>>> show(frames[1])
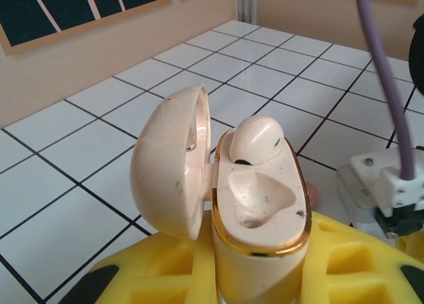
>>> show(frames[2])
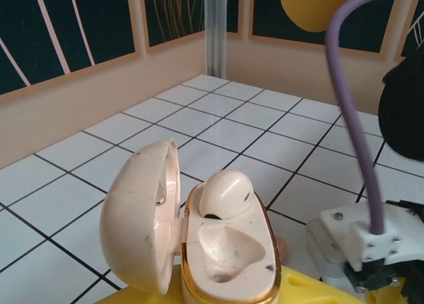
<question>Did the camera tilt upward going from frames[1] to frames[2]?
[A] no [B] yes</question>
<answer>B</answer>
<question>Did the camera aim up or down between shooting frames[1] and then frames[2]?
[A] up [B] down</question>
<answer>A</answer>
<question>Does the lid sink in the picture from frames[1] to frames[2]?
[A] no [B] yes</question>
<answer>B</answer>
